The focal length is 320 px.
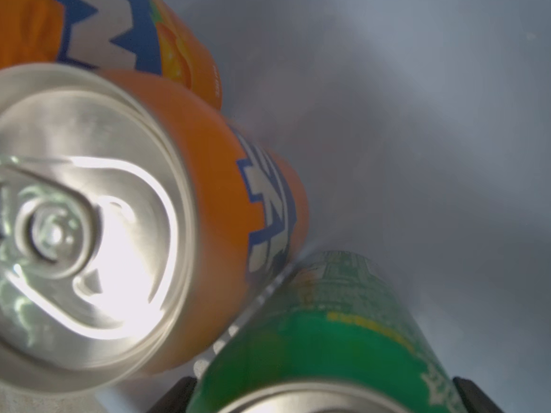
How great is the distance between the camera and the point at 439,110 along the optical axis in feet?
0.48

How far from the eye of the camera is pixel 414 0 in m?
0.15

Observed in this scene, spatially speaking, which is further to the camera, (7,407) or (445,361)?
(7,407)

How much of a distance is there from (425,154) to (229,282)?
123mm

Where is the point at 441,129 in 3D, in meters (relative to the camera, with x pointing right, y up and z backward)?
(0.082, 0.036, -0.147)

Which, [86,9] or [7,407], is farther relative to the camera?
[7,407]

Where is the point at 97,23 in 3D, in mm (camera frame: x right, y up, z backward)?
(-44, 43, -90)

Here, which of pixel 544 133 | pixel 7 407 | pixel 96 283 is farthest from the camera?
pixel 7 407

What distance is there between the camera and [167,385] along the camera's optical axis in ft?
0.64

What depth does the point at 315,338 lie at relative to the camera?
0.06 meters

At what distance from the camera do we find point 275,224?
86 mm

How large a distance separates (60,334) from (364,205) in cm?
12.7

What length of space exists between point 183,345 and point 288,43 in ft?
0.47

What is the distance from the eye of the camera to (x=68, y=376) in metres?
0.07

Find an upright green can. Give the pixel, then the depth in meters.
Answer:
(325, 338), 0.061 meters

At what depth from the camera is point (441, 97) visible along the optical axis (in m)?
0.15

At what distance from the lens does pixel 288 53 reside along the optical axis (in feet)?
0.54

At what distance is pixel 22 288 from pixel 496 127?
0.18 m

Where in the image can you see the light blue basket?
[546,132]
